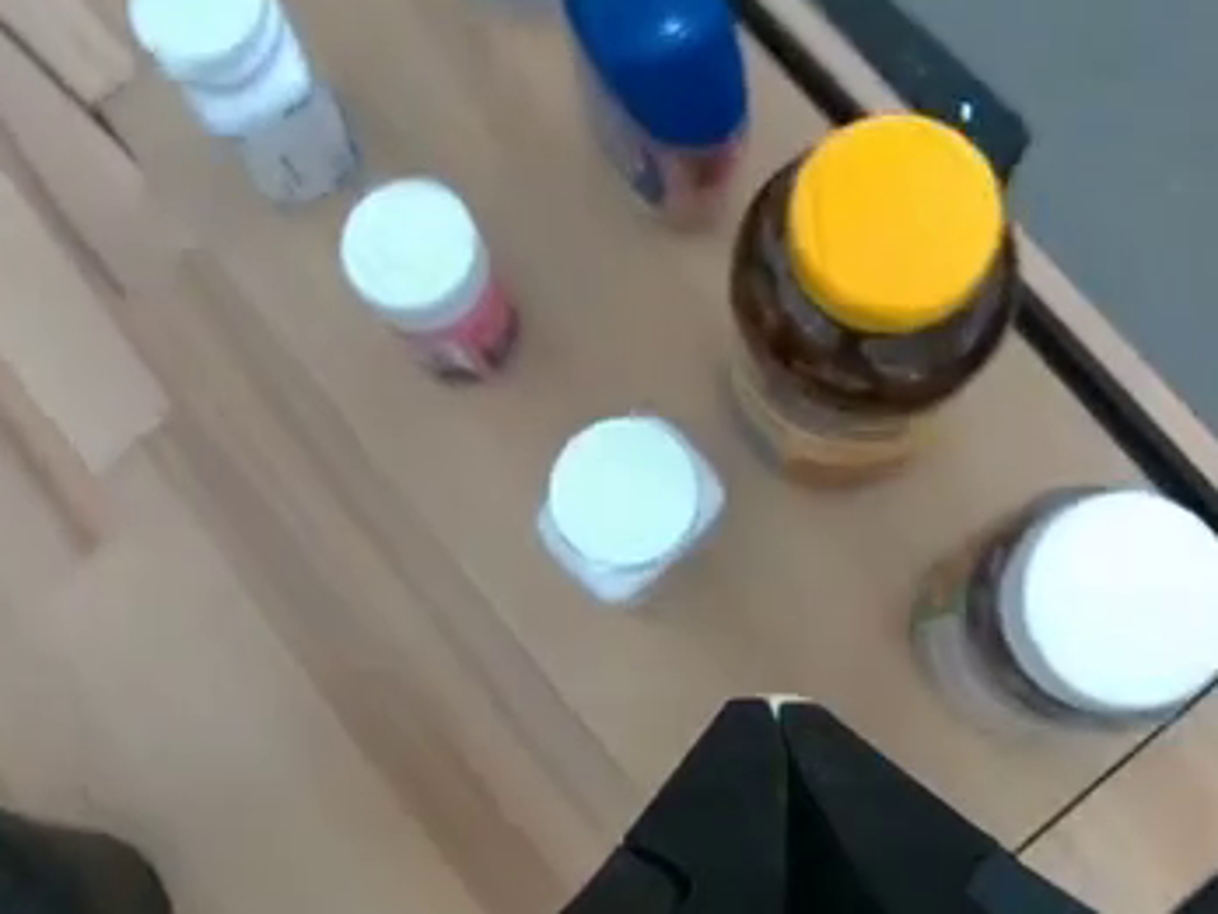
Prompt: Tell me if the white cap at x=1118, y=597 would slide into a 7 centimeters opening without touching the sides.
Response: Yes

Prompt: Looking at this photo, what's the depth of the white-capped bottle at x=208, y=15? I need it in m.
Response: 0.322 meters

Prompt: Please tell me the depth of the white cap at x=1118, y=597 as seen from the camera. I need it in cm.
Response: 26.0 centimeters

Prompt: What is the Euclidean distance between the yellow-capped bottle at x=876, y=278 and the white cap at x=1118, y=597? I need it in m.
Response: 0.091 meters

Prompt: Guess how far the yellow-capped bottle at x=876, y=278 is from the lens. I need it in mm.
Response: 253 millimeters

